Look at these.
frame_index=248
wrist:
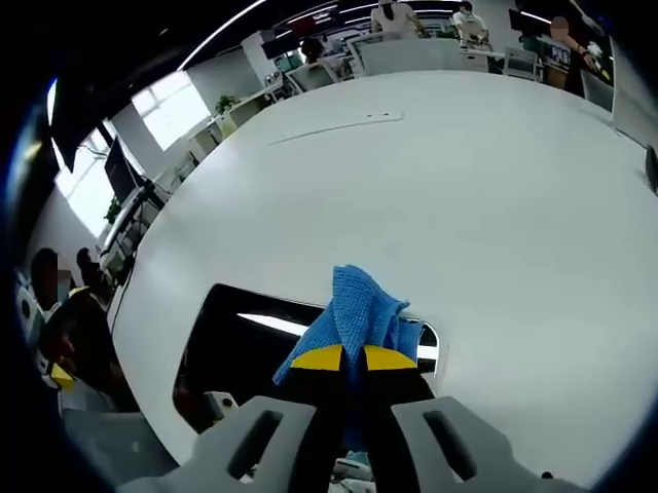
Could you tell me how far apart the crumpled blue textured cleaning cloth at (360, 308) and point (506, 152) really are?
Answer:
11.0 inches.
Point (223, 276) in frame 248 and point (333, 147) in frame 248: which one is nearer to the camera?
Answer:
Point (223, 276) in frame 248.
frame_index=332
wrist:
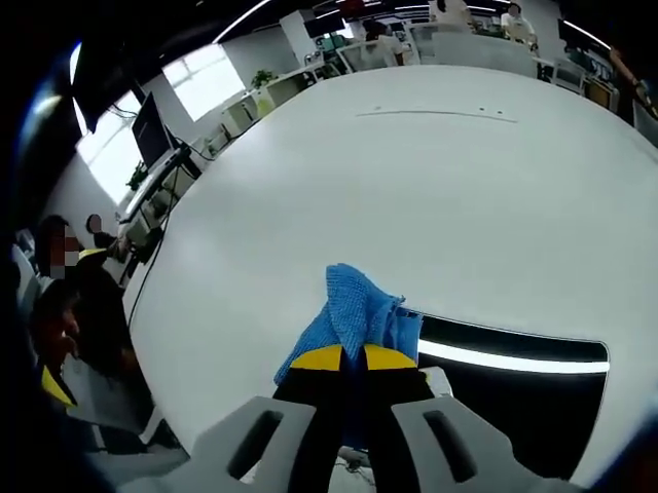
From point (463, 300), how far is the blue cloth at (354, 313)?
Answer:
3.2 inches.
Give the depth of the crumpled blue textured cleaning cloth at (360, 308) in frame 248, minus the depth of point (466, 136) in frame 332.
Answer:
-5.0 inches.
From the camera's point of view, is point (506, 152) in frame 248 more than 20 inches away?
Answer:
No.
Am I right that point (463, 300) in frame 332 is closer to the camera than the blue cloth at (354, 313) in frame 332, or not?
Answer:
No.
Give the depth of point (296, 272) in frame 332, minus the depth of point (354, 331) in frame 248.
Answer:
3.6 inches.
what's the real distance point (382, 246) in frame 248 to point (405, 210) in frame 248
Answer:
1.8 inches.
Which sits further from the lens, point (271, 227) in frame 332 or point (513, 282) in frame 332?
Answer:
Point (271, 227) in frame 332.
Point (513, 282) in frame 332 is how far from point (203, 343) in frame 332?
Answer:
11.5 inches.
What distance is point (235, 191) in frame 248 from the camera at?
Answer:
13.9 inches.
